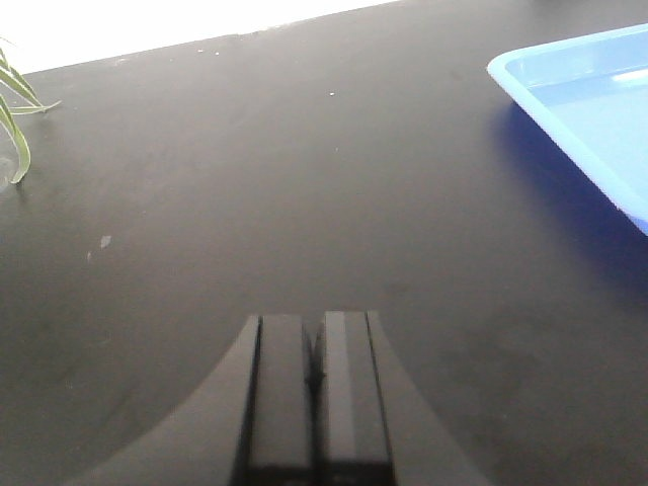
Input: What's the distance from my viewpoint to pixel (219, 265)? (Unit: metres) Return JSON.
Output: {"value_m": 0.338}
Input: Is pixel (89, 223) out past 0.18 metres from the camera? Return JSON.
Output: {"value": true}
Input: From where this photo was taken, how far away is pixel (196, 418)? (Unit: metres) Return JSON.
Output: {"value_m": 0.076}
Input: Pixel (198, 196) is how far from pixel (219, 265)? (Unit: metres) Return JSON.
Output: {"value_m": 0.095}
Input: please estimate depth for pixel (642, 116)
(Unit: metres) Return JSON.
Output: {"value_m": 0.382}
